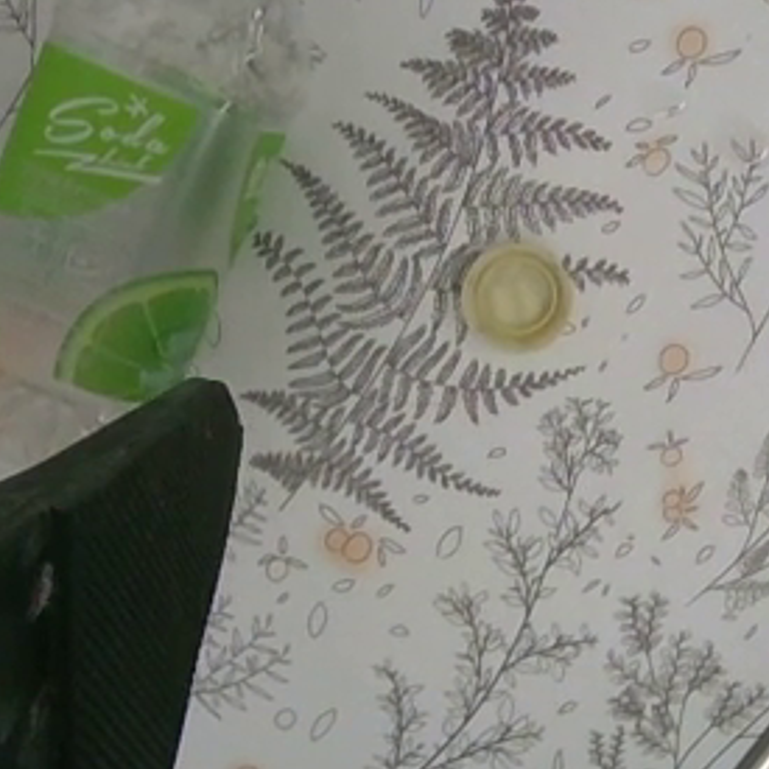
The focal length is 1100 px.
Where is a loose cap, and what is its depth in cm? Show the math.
Pixel: (521, 295)
Endpoints: (460, 296), (571, 296)
Size in pixels = 571 - 460 = 111 px
Actual size ~ 3.2 cm
Distance from the camera = focal length * actual size / size in pixels = 1100 * 3.2 / 111 = 31.7 cm
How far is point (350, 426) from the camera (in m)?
0.315
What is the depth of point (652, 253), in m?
0.311
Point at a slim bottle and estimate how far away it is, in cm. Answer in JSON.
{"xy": [99, 225], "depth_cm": 25.1}
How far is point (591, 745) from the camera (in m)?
0.323
